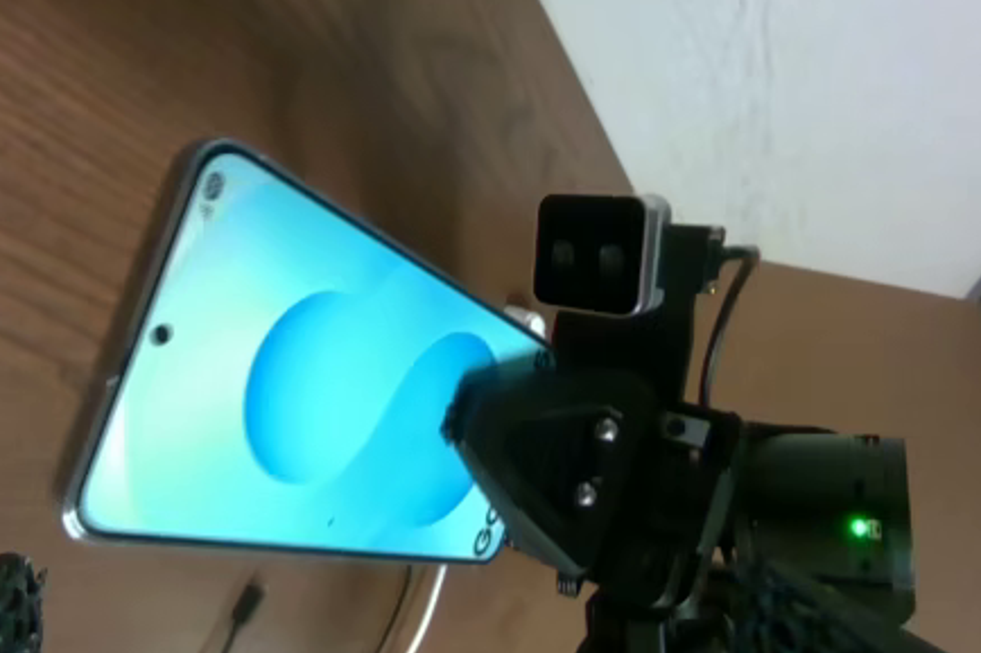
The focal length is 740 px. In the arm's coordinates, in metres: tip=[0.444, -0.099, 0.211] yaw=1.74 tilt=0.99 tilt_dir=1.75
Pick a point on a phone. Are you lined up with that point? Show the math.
Phone: pixel (299, 342)
Where the gripper would land if it went straight down: (139, 479)
Error right in the image ≈ 0.036 m
Error up in the image ≈ 0.011 m
Image right, in the arm's axes = (cos(yaw), sin(yaw)) = (cos(1.74), sin(1.74)) = (-0.168, 0.986)
Image up, in the arm's axes = (-sin(yaw), cos(yaw)) = (-0.986, -0.168)
Move = error right · image right + error up · image up = 0.036 · (-0.168, 0.986) + 0.011 · (-0.986, -0.168) = (-0.017, 0.034) m
Target = tip + move = (0.444, -0.099) + (-0.017, 0.034) = (0.427, -0.065) m
Distance to move = √((-0.017)² + 0.034²) = 0.038 m
Lined up (within 0.02 m)? 0.038 ≥ 0.02, so no
